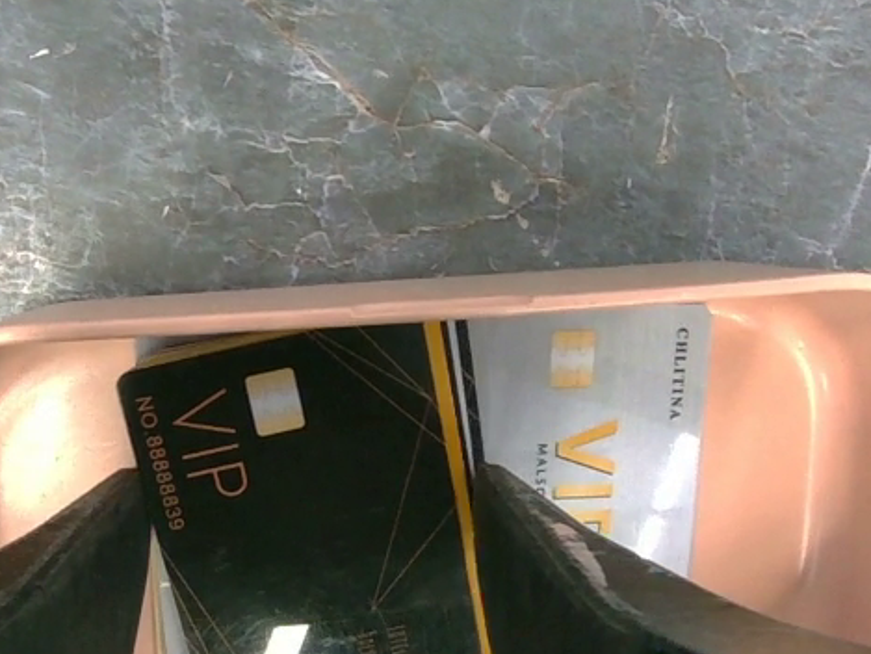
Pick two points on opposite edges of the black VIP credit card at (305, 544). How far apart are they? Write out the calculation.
True span: about 5.5 cm
Opposite edges: (170, 578), (468, 505)
Span in the image = sqrt((468 - 170)^2 + (578 - 505)^2) = 307 px
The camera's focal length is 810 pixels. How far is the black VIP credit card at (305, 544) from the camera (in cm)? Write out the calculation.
Depth = focal length * true span / span in the image = 810 * 5.5 / 307 = 14.5 cm
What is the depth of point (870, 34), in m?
0.15
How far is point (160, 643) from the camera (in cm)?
15.9
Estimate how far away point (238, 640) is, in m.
0.15
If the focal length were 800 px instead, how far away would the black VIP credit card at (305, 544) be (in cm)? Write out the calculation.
Depth = focal length * true span / span in the image = 800 * 5.5 / 307 = 14.3 cm
